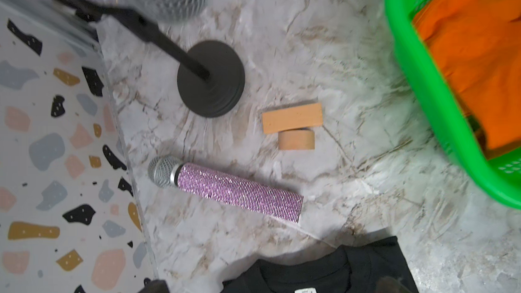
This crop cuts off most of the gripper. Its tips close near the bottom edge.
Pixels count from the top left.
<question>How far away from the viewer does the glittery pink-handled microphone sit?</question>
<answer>It's 29.1cm away.</answer>
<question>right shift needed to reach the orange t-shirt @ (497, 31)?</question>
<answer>yep</answer>
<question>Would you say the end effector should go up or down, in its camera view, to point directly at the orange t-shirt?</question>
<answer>Nudge it up.</answer>
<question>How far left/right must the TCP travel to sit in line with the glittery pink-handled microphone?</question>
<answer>Estimate: 6.0cm to the left.</answer>
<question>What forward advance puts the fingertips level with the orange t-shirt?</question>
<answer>Approx. 21.7cm.</answer>
